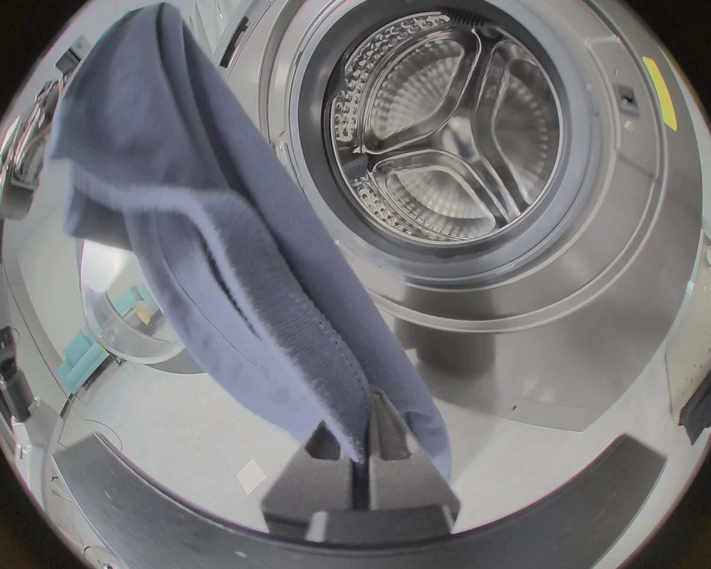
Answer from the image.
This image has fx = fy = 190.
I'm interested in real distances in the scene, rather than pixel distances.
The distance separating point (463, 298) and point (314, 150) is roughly 28.0 cm.
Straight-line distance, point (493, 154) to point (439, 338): 37.1 cm.
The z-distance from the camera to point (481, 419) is 28.7 cm.
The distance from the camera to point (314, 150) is 24.2 cm.
